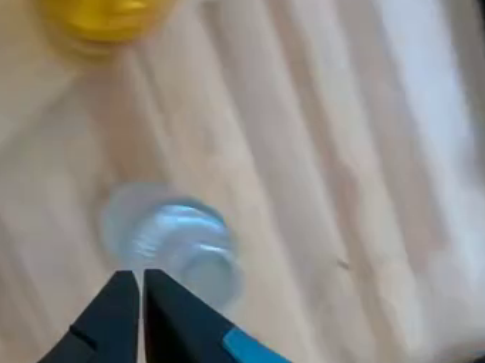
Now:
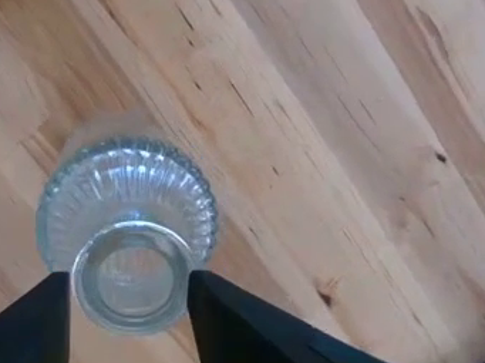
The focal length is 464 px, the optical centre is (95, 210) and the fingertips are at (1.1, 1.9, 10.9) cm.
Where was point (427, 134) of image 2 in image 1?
[339, 250]
